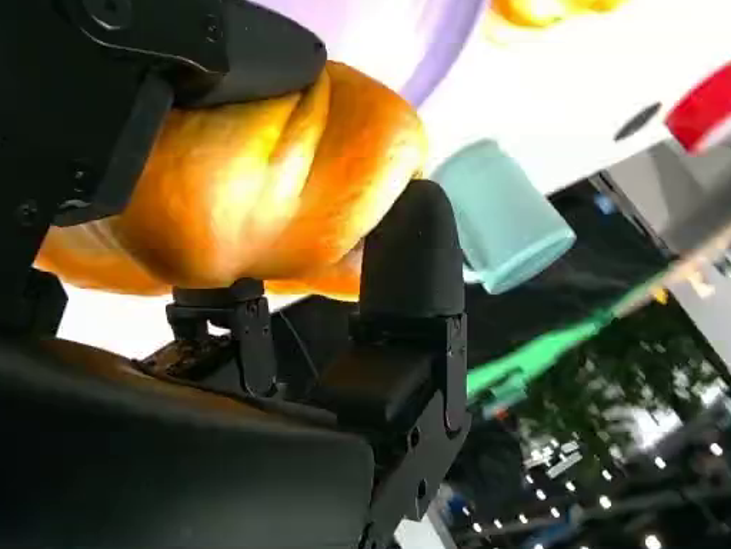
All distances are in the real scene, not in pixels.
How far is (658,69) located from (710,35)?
48 millimetres

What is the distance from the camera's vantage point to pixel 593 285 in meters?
0.98

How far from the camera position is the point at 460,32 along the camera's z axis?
25.1 cm

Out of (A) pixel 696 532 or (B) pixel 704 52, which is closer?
(B) pixel 704 52

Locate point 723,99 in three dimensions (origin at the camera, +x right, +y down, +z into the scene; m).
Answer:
(0.349, -0.171, 0.539)

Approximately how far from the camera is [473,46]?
31.0 cm

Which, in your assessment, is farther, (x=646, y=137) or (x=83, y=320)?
(x=646, y=137)

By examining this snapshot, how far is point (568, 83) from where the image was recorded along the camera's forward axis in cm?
40.9

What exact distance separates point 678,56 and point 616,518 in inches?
153.10

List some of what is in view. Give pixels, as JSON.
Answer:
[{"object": "bread", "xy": [233, 188]}]

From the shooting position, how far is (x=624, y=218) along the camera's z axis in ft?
3.50

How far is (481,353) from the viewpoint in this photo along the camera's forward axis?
2.893 feet

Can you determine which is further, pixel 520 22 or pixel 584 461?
pixel 584 461

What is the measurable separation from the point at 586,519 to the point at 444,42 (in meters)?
4.14

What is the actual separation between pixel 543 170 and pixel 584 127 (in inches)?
2.29

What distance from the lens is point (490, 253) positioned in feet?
1.29

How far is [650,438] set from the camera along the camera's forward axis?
3576 mm

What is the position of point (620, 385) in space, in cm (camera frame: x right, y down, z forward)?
(174.0, 75.7, 372.7)
